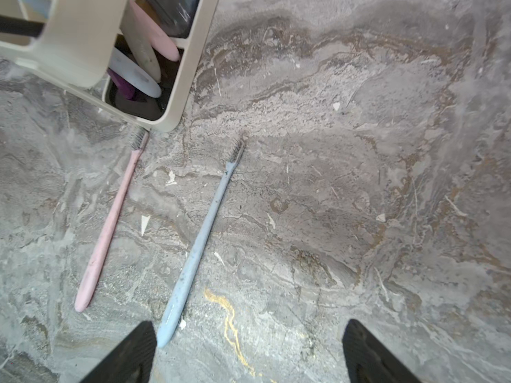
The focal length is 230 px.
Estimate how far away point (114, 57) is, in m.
0.159
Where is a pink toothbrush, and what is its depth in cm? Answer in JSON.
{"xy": [109, 228], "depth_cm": 23.2}
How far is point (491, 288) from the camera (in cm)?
15.0
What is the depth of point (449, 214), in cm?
15.8
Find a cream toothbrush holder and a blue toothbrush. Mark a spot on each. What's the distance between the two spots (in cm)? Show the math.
Cream toothbrush holder: pixel (77, 46), depth ≈ 13.0 cm
Blue toothbrush: pixel (198, 246), depth ≈ 20.2 cm
Difference in the image plane ≈ 12.9 cm
Depth difference = 20.2 - 13.0 = 7.2 cm
Total distance = √(difference in the image plane² + depth difference²) = √(12.9² + 7.2²) = 14.8 cm
